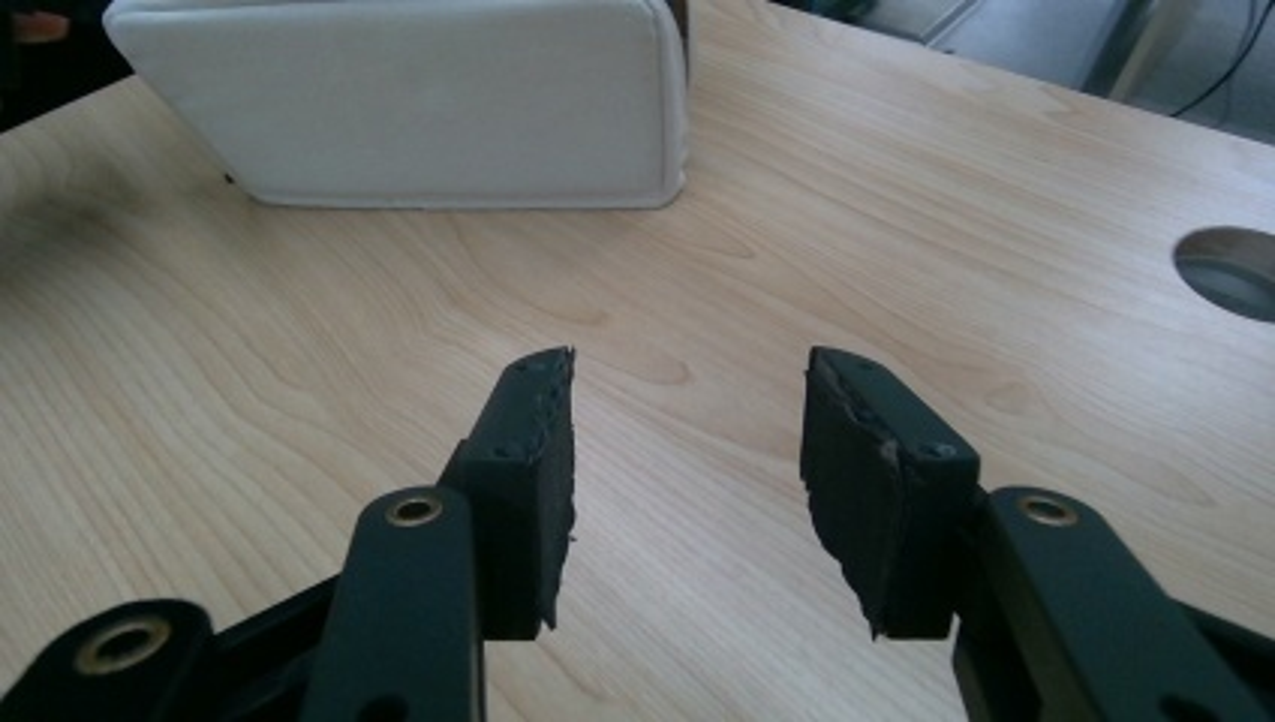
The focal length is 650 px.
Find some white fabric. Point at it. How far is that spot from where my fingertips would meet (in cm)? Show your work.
Where the fingertips would meet: pixel (687, 410), depth ≈ 11.2 cm
White fabric: pixel (422, 103), depth ≈ 25.5 cm
Ahead = object depth - fingertip depth = 25.5 - 11.2 = 14.3 cm
Right of the fingertips ≈ -9.2 cm
Down from the fingertips ≈ -11.0 cm
Straight-line distance = √(ahead² + right² + down²) = √(14.3² + (-9.2)² + (-11.0)²) = 20.3 cm
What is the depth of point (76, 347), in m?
0.265
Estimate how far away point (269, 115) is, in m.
0.268
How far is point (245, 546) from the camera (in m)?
0.204
